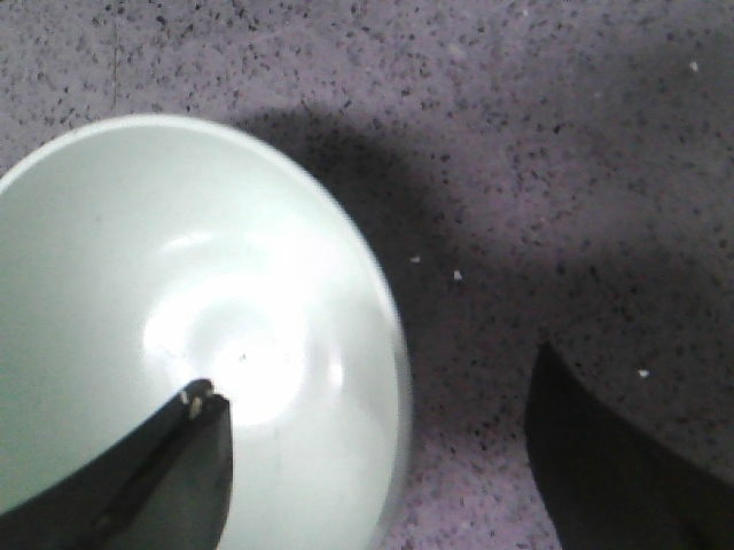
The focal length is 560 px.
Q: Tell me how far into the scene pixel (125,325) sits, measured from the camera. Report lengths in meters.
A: Roughly 0.184 m
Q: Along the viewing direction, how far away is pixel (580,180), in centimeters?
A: Roughly 16.4 cm
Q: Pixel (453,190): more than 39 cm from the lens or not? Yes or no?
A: No
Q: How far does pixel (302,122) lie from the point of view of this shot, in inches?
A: Roughly 7.2 in
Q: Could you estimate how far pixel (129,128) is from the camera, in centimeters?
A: Roughly 12.8 cm
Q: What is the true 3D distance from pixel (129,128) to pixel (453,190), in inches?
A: Roughly 3.6 in
